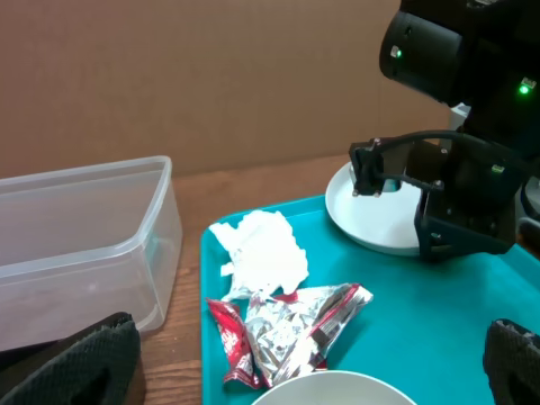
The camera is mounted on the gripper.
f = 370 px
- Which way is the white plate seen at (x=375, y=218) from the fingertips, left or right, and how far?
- Right: 7.3 centimeters.
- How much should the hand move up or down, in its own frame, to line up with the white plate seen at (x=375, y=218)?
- Down: 13.6 centimeters.
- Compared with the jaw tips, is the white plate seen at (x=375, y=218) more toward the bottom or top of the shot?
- Top.
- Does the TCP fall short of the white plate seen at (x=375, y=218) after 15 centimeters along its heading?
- Yep.
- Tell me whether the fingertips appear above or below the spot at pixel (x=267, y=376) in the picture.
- Above.
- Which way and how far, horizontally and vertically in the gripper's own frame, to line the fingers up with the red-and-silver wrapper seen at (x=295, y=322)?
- Left: 1.3 centimeters, down: 13.0 centimeters.
